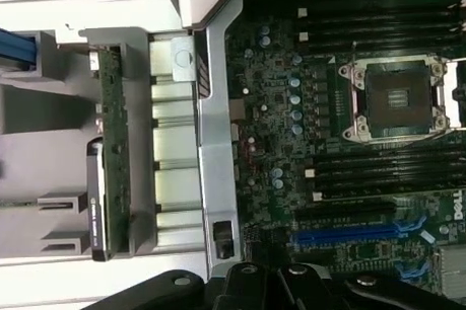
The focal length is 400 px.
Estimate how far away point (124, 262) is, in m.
0.37
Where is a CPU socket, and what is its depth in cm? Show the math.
Location: (396, 91)
Opposite edges: (350, 102), (441, 96)
Span in pixels = √((441 - 350)² + (102 - 96)²) = 91 px
Actual span ≈ 8.1 cm
Distance from the camera = focal length · actual span / span in pixels = 400 · 8.1 / 91 = 35.6 cm
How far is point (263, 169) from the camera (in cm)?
35.4
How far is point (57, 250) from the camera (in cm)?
34.4
